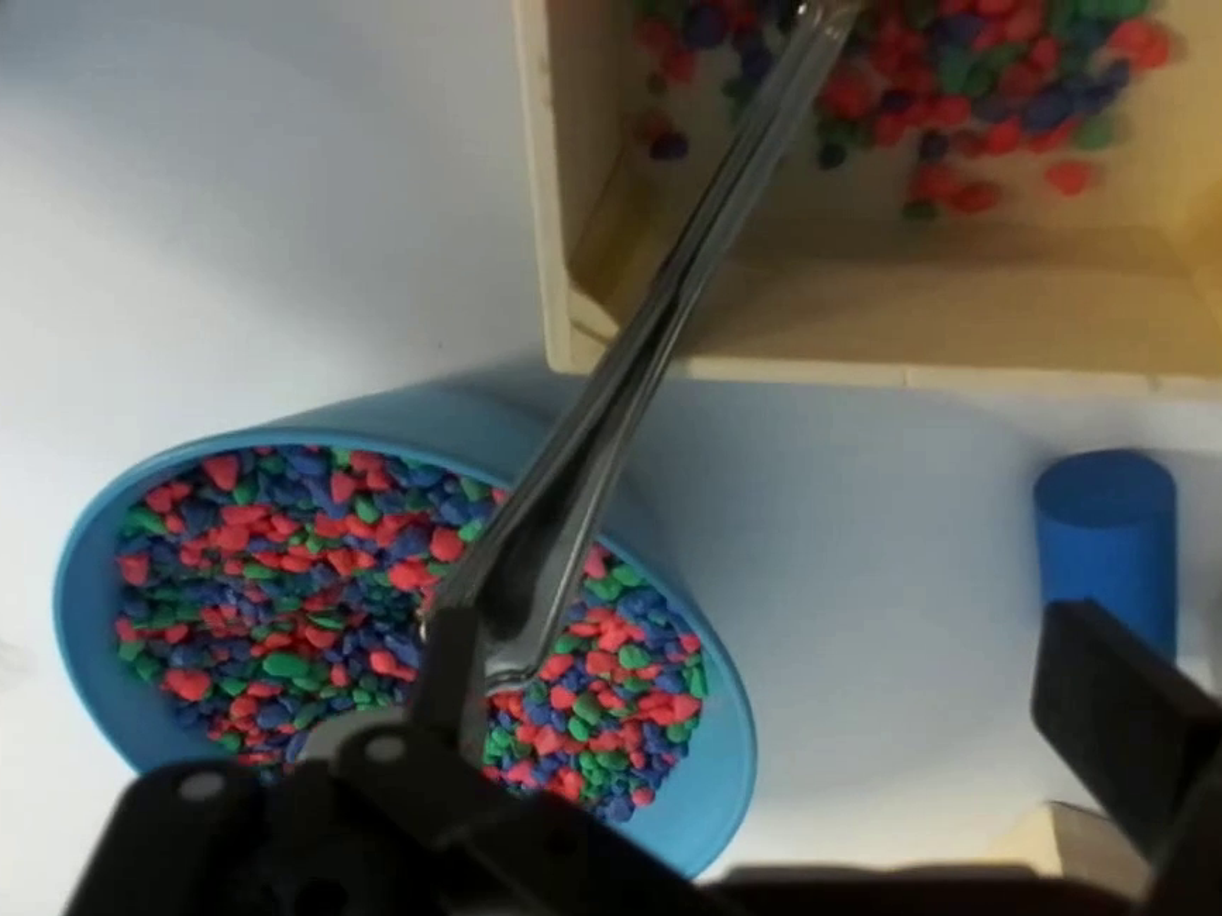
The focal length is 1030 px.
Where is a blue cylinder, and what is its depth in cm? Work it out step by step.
Pixel: (1107, 495)
Edges: (1039, 556), (1175, 554)
Size in the image = √((1175 − 1039)² + (556 − 554)²) = 136 px
True size ≈ 3.0 cm
Distance from the camera = focal length × true size / size in the image = 1030 × 3.0 / 136 = 22.7 cm
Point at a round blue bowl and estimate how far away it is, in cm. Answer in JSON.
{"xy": [430, 424], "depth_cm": 21.8}
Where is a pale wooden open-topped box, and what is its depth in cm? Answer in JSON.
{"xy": [1214, 276], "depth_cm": 19.1}
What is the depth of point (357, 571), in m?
0.262
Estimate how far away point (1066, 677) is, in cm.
15.1
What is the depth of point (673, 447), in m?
0.271
